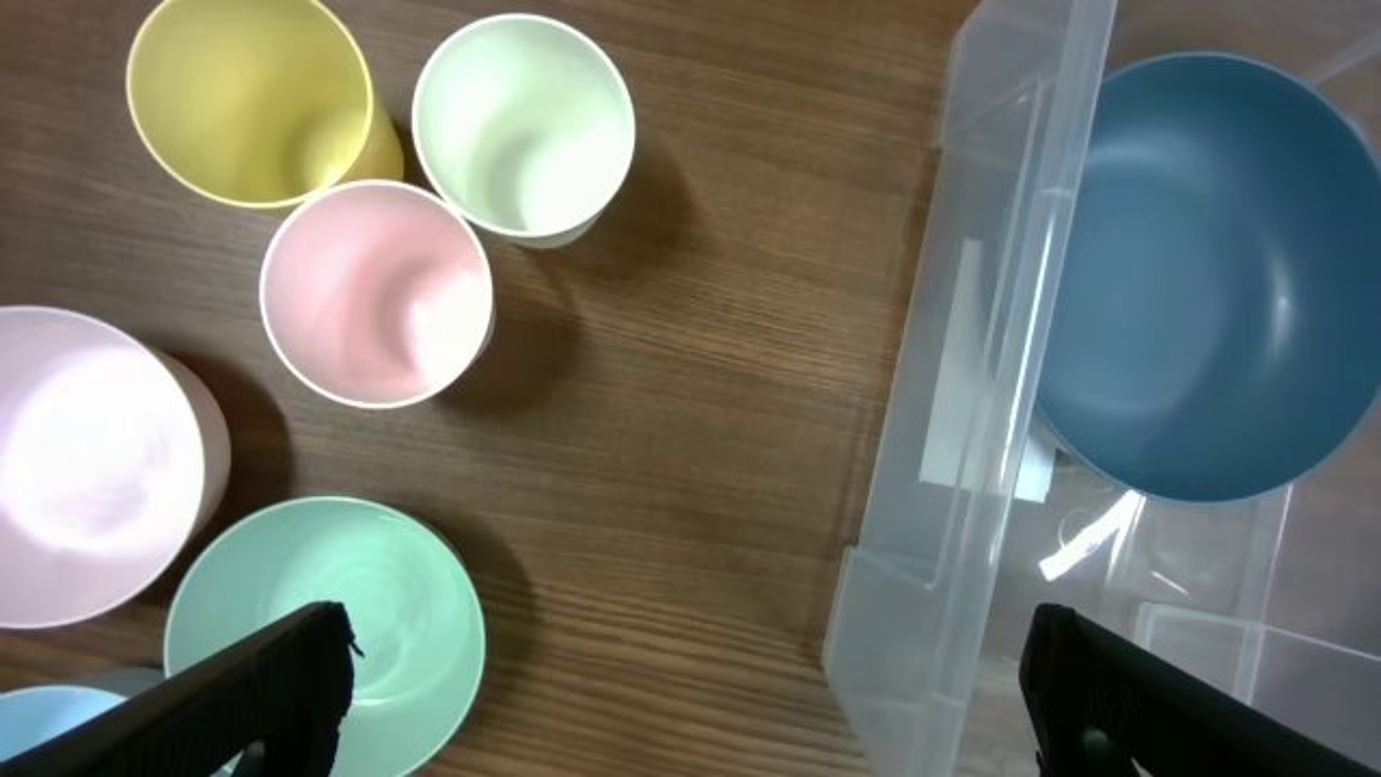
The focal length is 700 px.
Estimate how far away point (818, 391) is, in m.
0.344
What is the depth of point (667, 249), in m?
0.333
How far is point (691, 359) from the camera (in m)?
0.336
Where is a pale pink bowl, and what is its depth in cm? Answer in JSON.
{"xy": [376, 288], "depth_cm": 30.8}
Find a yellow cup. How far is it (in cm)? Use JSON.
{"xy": [255, 108], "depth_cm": 28.0}
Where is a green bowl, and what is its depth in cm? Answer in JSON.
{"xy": [333, 549], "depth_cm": 31.3}
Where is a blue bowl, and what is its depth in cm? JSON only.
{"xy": [1211, 376], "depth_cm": 36.1}
